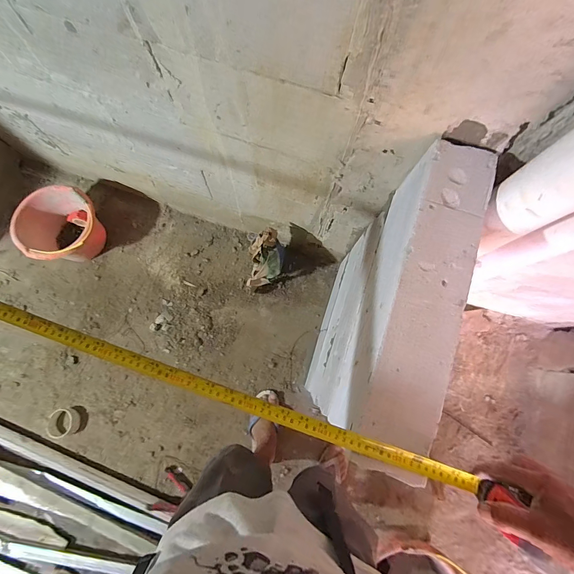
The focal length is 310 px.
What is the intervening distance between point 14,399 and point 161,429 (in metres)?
0.560

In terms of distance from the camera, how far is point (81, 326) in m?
1.217

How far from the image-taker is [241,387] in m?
1.187

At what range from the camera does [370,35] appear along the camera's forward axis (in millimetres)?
393

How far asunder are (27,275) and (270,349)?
40.55 inches

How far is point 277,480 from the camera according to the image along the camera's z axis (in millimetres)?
1119

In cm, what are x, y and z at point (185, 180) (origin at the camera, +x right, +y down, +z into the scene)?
(-34.8, -36.4, 103.6)

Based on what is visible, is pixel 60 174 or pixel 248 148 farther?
pixel 60 174

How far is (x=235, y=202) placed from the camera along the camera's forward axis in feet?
3.484

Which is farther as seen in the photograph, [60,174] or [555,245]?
[60,174]

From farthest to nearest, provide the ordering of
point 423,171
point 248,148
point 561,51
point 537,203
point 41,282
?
point 41,282, point 248,148, point 423,171, point 537,203, point 561,51

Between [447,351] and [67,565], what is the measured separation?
139.2 cm

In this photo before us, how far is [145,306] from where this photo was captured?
123.6 cm

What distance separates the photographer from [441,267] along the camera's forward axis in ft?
1.508

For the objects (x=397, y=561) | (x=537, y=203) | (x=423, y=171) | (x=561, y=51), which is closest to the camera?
(x=561, y=51)

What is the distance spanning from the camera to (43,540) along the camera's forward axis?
106.1 cm

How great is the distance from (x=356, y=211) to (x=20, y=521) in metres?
1.470

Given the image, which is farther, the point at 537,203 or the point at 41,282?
the point at 41,282

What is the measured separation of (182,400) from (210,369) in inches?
5.93

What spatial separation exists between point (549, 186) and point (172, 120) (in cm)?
73.2

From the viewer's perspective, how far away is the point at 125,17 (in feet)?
1.567

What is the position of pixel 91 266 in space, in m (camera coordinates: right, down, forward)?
(-0.804, -0.088, 1.261)

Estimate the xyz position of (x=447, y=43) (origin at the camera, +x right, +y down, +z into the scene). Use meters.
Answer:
(0.196, -0.298, 0.373)
